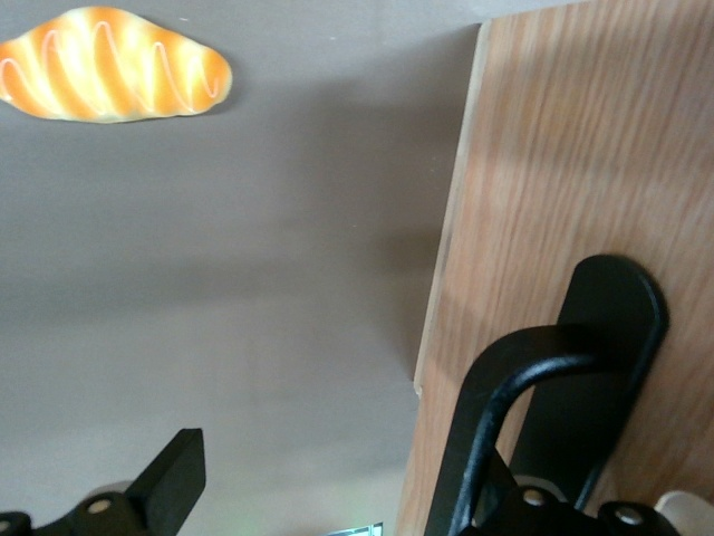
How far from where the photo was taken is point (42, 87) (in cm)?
24.8

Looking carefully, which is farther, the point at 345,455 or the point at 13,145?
the point at 345,455

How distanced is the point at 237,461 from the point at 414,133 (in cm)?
36.7

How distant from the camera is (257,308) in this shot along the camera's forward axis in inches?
14.79

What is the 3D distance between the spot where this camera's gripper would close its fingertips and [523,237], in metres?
0.109

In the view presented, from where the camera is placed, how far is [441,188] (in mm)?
364

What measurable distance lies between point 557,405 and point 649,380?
0.108 ft

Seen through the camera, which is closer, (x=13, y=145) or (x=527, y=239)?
(x=527, y=239)

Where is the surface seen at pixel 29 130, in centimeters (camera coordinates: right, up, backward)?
(-21.8, 9.5, -28.3)

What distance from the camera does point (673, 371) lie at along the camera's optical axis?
0.109 m

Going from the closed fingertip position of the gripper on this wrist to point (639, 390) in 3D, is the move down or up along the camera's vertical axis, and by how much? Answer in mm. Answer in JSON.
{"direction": "up", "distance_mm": 21}

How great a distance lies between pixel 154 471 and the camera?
0.385 ft

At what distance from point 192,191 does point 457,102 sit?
0.703 ft

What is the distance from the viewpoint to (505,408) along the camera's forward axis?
0.394 ft

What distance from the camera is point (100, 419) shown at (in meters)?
0.391

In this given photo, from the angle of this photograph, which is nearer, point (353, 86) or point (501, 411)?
point (501, 411)

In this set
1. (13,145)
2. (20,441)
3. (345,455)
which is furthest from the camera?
(345,455)

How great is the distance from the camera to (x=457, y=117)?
0.341 metres

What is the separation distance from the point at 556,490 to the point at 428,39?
296 mm

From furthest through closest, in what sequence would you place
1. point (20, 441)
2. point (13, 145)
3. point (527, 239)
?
point (20, 441) → point (13, 145) → point (527, 239)

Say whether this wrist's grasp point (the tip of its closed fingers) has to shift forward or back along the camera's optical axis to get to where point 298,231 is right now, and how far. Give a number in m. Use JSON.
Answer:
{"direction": "forward", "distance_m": 0.190}

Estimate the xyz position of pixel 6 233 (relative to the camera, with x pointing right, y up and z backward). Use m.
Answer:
(-0.253, 0.029, -0.307)

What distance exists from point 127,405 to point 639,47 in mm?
437

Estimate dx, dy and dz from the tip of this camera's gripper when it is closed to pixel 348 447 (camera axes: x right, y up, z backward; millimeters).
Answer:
(-1, -137, -311)

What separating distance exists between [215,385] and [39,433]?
0.158m

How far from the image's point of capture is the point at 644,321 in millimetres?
114

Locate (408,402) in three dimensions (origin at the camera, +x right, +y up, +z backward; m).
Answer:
(0.052, -0.137, -0.465)
